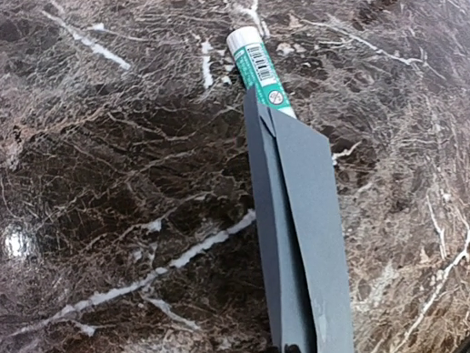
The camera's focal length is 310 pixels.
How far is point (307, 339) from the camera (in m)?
0.118
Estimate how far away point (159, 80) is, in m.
0.182
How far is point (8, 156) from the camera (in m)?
0.131
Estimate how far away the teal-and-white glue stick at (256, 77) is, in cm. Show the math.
True span ≈ 2.3 cm
Opposite edges: (244, 83), (275, 69)
Span in the image = √((275 - 244)² + (83 - 69)²) = 34 px
Depth = focal length × true span / span in the image = 310 × 2.3 / 34 = 21.0 cm
